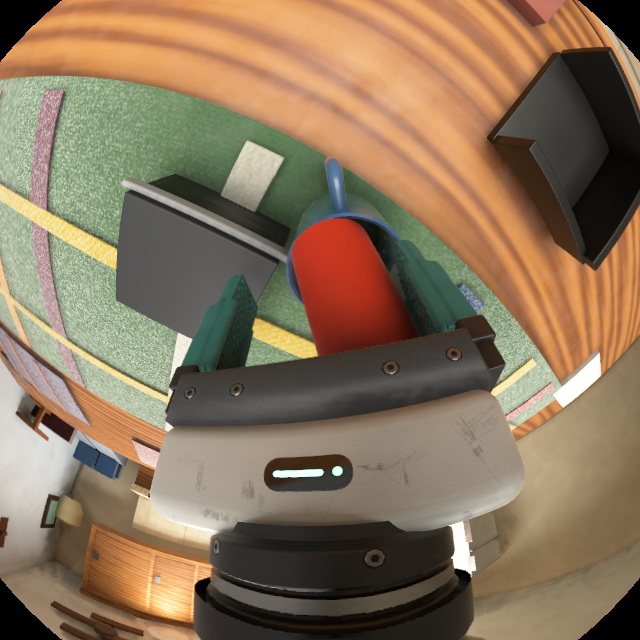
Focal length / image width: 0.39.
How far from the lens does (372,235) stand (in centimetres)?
23.9

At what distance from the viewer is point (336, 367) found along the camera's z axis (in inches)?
2.57

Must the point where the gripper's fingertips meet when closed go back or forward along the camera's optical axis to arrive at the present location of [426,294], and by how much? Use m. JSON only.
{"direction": "back", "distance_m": 0.056}

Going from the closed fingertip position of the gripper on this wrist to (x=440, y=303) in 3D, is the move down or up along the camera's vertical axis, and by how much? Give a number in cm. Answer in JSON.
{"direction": "down", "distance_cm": 2.1}

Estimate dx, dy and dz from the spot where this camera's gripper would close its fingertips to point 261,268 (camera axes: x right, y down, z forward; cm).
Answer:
(-4.4, -1.1, 2.5)

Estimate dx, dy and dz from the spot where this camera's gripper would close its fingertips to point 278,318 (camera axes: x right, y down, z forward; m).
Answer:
(-0.053, 0.026, 0.160)

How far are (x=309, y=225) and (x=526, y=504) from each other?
4.66 metres

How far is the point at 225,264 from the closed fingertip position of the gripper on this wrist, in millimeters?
77

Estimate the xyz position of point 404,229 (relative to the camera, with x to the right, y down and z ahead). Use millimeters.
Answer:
(87, -93, 233)

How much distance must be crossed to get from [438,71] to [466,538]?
397.6cm

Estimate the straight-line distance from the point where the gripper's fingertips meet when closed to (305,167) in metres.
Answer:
0.12

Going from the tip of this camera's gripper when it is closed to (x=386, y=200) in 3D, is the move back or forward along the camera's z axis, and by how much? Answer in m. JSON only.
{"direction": "forward", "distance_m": 0.063}

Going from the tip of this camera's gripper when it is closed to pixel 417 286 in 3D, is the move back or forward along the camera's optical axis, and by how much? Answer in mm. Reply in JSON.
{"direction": "back", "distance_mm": 49}

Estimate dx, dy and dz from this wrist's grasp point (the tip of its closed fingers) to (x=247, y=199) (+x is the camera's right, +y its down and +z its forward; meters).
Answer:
(-0.070, -0.087, 0.059)

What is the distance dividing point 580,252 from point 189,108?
1.456 ft

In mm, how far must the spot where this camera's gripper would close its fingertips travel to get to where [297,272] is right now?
15

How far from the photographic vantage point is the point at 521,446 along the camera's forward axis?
2.69 m

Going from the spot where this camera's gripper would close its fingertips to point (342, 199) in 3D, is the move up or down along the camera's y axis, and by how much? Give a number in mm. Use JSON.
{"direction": "up", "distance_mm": 54}

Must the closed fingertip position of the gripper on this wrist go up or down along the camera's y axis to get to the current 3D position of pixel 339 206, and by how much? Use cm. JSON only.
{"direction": "up", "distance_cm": 5.0}

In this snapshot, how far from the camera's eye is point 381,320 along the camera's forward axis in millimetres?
110
